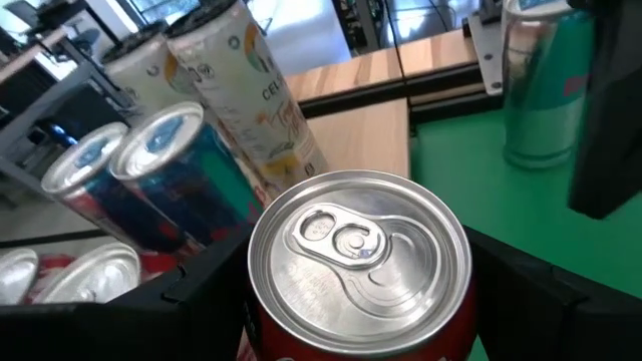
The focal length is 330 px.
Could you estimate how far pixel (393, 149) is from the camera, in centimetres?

28.0 centimetres

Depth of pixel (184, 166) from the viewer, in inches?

5.6 inches

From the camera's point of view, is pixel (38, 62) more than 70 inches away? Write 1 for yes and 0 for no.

1

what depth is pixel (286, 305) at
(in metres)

0.075 metres

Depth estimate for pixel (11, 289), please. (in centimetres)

13.2 centimetres

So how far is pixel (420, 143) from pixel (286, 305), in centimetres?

29.4 centimetres

